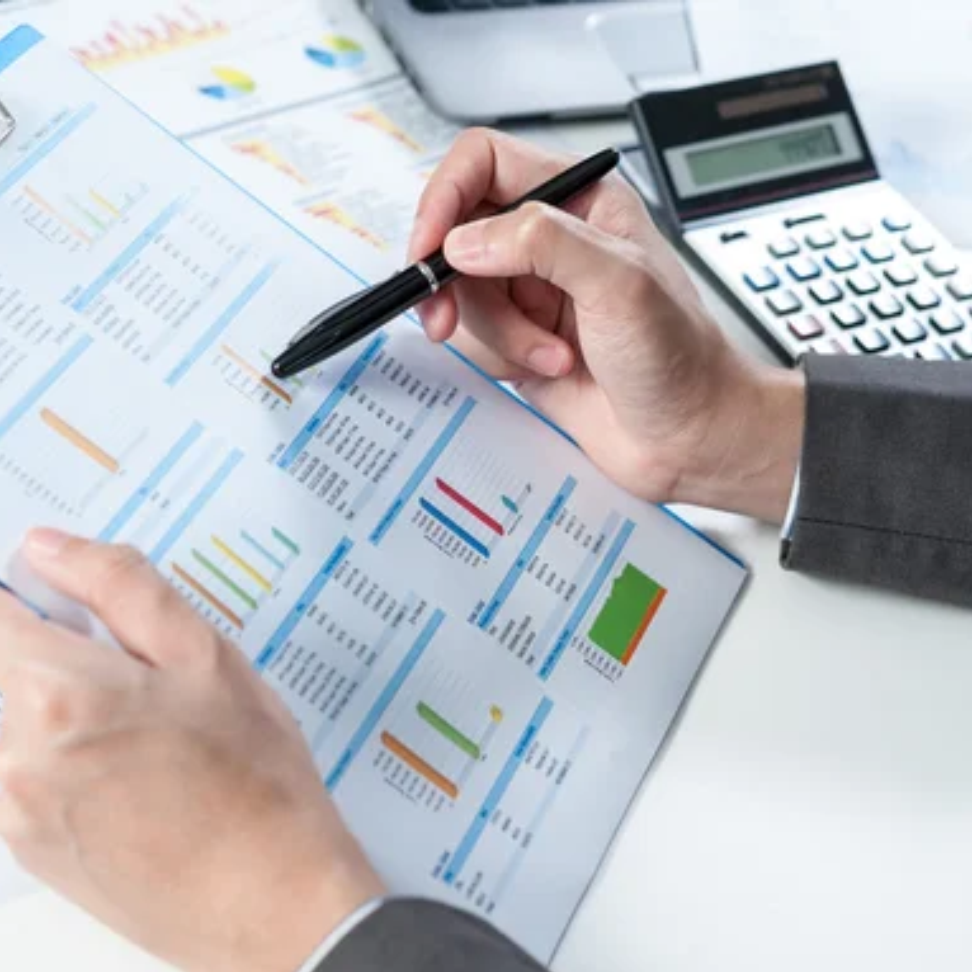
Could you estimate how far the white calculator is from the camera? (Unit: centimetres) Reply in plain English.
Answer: By my estimate, the white calculator is 91.0 cm from the camera.
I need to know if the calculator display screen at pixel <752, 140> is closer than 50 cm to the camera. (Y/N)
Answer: N
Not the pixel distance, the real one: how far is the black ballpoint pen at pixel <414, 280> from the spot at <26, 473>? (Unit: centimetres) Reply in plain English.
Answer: The estimated distance from the spot at <26, 473> to the black ballpoint pen at pixel <414, 280> is 16.8 cm.
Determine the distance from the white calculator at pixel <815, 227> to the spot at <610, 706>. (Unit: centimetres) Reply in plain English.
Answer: From the white calculator at pixel <815, 227> to the spot at <610, 706> it is 26.6 cm.
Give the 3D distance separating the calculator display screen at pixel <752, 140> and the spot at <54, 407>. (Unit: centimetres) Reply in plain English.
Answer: A straight line from the calculator display screen at pixel <752, 140> to the spot at <54, 407> would be 36.3 cm long.
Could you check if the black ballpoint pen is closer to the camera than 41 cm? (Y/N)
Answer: N
